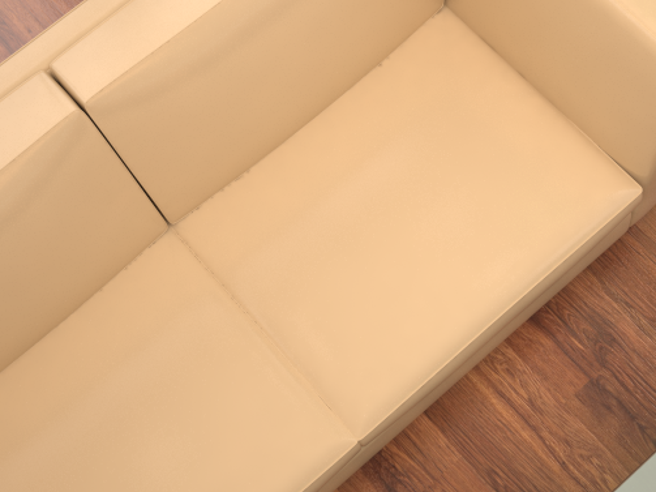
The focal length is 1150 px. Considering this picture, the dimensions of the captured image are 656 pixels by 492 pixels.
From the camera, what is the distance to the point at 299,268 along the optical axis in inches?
90.1

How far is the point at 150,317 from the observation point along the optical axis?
2.30 meters

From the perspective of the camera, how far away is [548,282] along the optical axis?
2.26 metres

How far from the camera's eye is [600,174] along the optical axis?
2288mm

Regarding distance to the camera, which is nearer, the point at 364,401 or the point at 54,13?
the point at 364,401

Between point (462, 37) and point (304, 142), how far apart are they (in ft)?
1.34

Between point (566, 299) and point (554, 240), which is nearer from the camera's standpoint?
point (554, 240)

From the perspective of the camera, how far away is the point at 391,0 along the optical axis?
7.50 ft

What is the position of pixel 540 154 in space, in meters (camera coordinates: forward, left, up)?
(2.31, -0.43, 0.18)

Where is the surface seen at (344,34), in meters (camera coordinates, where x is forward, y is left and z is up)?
(2.25, -0.03, 0.41)

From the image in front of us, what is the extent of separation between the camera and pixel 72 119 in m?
1.98

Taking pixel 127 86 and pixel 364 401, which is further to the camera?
pixel 364 401

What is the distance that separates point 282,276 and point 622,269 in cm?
85

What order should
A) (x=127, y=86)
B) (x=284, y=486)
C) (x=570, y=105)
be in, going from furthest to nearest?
(x=570, y=105) → (x=284, y=486) → (x=127, y=86)

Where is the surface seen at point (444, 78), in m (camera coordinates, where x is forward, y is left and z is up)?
(2.40, -0.24, 0.35)

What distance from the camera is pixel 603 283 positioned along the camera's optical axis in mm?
2637

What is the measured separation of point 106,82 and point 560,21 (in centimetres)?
84

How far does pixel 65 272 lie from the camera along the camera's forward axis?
219 cm

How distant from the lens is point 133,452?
2.19m

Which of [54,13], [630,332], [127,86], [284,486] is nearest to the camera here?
[127,86]

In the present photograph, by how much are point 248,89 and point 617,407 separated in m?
1.10

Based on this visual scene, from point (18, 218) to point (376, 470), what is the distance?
3.27 feet

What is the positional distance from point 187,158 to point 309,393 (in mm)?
506
